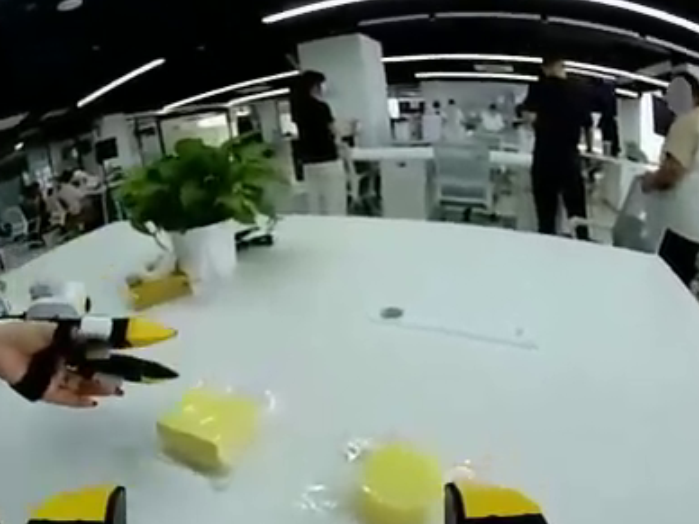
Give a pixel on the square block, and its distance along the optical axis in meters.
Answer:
(209,425), 0.338 meters

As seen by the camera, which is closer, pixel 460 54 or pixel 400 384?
pixel 400 384

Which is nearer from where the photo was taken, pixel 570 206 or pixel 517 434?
pixel 517 434

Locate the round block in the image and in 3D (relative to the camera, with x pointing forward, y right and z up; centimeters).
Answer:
(397, 488), at (26.8, 4.5, -18.1)

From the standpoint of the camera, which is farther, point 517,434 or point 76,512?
point 517,434

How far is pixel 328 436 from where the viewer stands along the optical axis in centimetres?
37.5

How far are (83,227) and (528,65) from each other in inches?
295.79

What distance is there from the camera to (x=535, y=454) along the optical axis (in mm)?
327

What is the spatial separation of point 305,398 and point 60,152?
249.48 inches

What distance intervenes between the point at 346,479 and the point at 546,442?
22.3 cm

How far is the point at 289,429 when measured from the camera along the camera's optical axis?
1.267 ft

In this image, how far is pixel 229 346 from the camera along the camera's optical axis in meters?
0.555

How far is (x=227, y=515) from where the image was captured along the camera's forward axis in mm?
275

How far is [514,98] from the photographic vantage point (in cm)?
543.9

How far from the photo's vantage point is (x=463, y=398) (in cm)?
42.0

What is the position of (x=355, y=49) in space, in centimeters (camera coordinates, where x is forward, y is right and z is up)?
(501.8, 21.5, 316.4)

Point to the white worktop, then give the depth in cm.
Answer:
[571, 368], 45.3 cm

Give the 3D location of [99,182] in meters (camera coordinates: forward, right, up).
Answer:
(4.876, -3.743, 1.387)

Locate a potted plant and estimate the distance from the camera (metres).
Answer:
(202,195), 0.718 metres

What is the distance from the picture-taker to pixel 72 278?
97.4 centimetres

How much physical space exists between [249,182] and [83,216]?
552.3 centimetres
